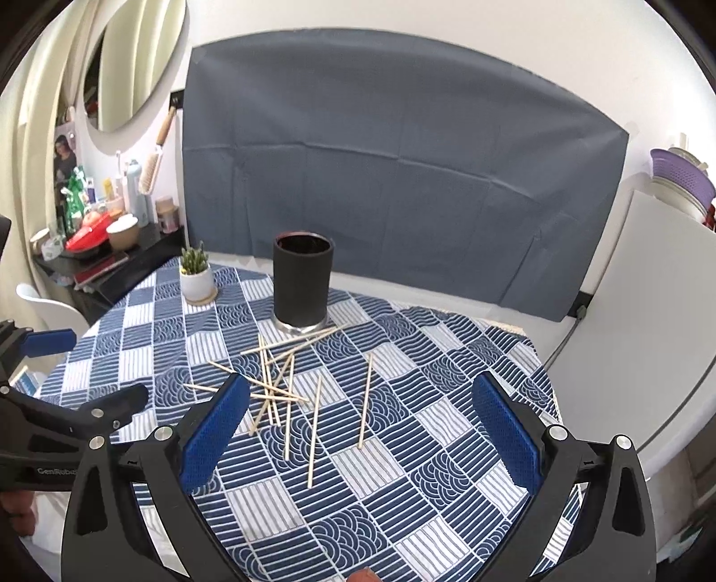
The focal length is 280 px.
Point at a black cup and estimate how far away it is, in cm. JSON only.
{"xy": [302, 255], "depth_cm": 42.9}
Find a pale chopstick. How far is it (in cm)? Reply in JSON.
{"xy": [312, 457], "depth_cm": 31.1}
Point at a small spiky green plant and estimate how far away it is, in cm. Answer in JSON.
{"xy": [195, 261], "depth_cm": 49.2}
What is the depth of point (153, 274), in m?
0.585
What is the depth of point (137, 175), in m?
0.572
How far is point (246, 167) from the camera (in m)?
0.581
